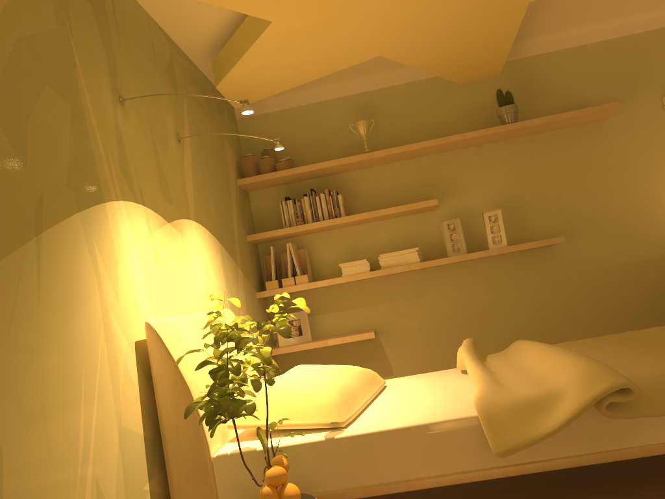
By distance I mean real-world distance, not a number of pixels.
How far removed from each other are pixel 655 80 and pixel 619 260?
4.22 feet

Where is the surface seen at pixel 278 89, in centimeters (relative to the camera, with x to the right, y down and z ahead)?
(-33, -97, 352)

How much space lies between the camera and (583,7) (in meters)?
3.72

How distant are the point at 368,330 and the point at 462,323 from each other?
26.2 inches

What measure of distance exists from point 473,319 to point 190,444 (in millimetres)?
2541

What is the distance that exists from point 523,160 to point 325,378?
2.53m

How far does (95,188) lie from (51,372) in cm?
70

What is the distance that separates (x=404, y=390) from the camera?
260cm

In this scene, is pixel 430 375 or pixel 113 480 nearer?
pixel 113 480

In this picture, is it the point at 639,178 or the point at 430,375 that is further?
the point at 639,178

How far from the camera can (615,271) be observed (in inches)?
157

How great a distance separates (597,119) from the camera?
3988 millimetres

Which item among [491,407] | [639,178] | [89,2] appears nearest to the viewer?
[491,407]

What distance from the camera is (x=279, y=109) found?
433cm

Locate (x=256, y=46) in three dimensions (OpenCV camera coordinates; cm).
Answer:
(-38, -102, 288)

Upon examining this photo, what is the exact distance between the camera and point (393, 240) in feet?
13.7

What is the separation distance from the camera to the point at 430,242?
4147 millimetres

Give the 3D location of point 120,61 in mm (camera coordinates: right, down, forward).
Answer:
(-888, -788, 2413)

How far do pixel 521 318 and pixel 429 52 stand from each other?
1931 mm

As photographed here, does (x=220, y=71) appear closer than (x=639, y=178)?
Yes

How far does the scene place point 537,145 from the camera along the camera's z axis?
4100mm

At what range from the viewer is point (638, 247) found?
3.99 metres

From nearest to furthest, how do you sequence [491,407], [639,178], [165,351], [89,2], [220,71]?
[491,407], [165,351], [89,2], [220,71], [639,178]
